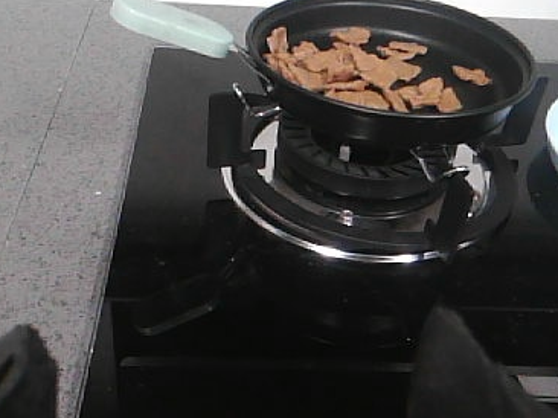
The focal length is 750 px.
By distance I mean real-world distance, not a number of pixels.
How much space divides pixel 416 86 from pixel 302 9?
96mm

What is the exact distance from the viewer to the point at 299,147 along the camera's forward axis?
441 mm

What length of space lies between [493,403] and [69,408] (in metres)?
0.271

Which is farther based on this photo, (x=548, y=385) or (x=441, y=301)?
(x=441, y=301)

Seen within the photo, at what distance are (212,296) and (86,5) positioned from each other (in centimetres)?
39.5

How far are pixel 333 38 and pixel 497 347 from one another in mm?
226

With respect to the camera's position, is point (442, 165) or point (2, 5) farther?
point (2, 5)

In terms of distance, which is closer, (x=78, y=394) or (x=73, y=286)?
(x=78, y=394)

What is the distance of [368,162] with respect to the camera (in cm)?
45.3

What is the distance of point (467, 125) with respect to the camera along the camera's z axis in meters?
0.385

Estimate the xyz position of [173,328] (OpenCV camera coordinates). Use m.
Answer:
(-0.052, 0.059, 0.366)

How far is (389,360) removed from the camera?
1.187 ft

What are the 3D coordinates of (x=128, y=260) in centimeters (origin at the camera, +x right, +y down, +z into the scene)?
(-8.2, 2.8, 40.5)

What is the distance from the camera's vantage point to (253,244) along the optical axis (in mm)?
422

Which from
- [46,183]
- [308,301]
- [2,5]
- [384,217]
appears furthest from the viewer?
[2,5]

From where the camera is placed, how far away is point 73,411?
0.328 m

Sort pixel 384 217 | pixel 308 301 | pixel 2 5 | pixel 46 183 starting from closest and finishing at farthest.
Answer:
pixel 308 301 → pixel 384 217 → pixel 46 183 → pixel 2 5

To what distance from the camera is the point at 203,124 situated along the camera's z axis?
523 millimetres

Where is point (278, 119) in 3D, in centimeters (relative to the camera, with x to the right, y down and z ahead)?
(-0.1, -5.7, 48.0)

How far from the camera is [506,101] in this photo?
1.295ft

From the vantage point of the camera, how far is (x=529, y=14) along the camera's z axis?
726 millimetres

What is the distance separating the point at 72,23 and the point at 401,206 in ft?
1.187

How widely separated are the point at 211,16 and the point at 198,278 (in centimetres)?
35.2
